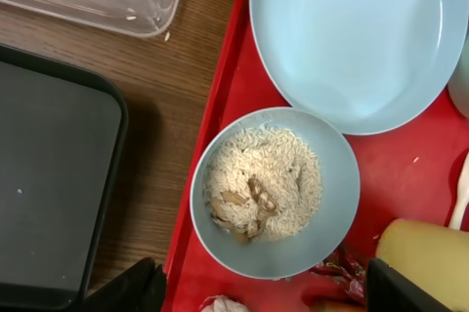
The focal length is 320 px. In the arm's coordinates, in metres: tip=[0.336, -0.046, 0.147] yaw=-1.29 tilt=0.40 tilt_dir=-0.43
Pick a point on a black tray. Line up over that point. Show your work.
Black tray: pixel (19, 172)
Going straight down, the gripper lands at: (210, 178)
Error right in the picture ≈ -0.127 m
Error up in the picture ≈ 0.008 m
Picture right, in the arm's axes = (cos(yaw), sin(yaw)) = (cos(-1.29), sin(-1.29)) = (0.277, -0.961)
Picture up, in the arm's axes = (-sin(yaw), cos(yaw)) = (0.961, 0.277)
Move = error right * picture right + error up * picture up = -0.127 * (0.277, -0.961) + 0.008 * (0.961, 0.277) = (-0.027, 0.124) m
Goal = tip + move = (0.336, -0.046) + (-0.027, 0.124) = (0.309, 0.078) m
Length of the move = sqrt((-0.027)^2 + 0.124^2) = 0.127 m
Lined up before moving (within 0.02 m)? 0.127 >= 0.02, so no
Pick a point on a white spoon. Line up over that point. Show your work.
White spoon: pixel (467, 185)
Going straight down, the gripper lands at: (210, 178)
Error right in the picture ≈ 0.251 m
Error up in the picture ≈ -0.021 m
Picture right, in the arm's axes = (cos(yaw), sin(yaw)) = (cos(-1.29), sin(-1.29)) = (0.277, -0.961)
Picture up, in the arm's axes = (-sin(yaw), cos(yaw)) = (0.961, 0.277)
Move = error right * picture right + error up * picture up = 0.251 * (0.277, -0.961) + (-0.021) * (0.961, 0.277) = (0.049, -0.247) m
Goal = tip + move = (0.336, -0.046) + (0.049, -0.247) = (0.385, -0.293) m
Length of the move = sqrt(0.049^2 + (-0.247)^2) = 0.252 m
Lined up before moving (within 0.02 m)? 0.252 >= 0.02, so no
